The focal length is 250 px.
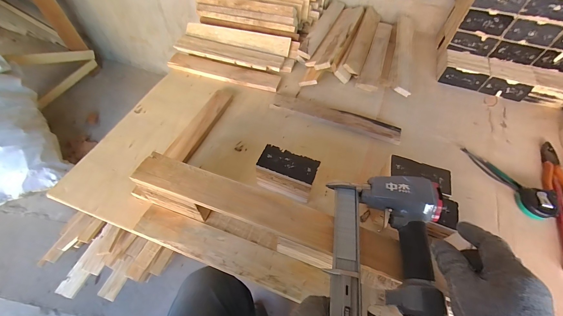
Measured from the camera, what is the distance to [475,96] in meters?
0.737

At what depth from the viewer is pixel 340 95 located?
2.401 feet

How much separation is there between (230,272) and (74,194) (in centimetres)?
36.6

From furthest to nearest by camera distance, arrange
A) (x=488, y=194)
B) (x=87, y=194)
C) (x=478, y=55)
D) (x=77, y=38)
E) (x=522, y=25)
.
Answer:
(x=77, y=38), (x=478, y=55), (x=522, y=25), (x=488, y=194), (x=87, y=194)

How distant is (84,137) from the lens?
1.469 meters

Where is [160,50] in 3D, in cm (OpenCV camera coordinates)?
(-76.0, -67.7, 155.4)

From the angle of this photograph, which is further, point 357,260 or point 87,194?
point 87,194

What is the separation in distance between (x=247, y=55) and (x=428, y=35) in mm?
651

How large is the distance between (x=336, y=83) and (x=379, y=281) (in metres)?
0.539

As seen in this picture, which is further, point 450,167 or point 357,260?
point 450,167

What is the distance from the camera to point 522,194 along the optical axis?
21.40 inches

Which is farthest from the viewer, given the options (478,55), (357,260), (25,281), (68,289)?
(25,281)

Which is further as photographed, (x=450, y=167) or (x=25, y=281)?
(x=25, y=281)

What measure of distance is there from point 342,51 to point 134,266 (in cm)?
96.4

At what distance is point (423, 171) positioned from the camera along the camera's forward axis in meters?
0.489

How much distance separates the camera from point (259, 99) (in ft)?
2.305

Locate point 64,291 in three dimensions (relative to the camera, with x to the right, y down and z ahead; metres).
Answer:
(-0.712, 0.439, 0.812)

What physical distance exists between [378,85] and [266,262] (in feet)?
1.948

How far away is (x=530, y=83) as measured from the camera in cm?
68.1

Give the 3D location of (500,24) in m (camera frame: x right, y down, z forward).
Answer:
(0.599, -0.364, 0.679)

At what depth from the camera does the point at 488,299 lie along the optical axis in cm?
23.5

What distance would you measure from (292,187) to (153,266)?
2.286 feet

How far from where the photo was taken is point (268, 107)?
0.684 metres
